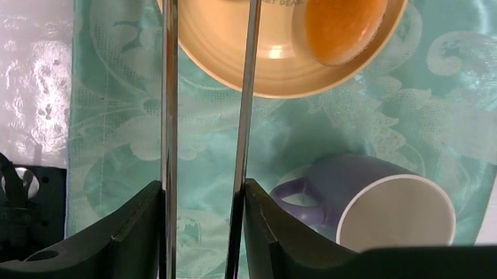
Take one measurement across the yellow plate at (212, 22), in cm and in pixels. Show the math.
True size ≈ 10.8 cm
Opposite edges: (262, 5), (400, 17)
Apparent size = sqrt((400 - 262)^2 + (17 - 5)^2) = 139 px
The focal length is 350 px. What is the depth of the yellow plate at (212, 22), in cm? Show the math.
Distance from the camera = focal length * true size / apparent size = 350 * 10.8 / 139 = 27.2 cm
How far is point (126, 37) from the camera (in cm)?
27.7
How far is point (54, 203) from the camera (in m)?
0.311
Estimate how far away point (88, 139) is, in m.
0.292
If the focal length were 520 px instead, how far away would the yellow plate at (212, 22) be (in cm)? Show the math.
Distance from the camera = focal length * true size / apparent size = 520 * 10.8 / 139 = 40.4 cm
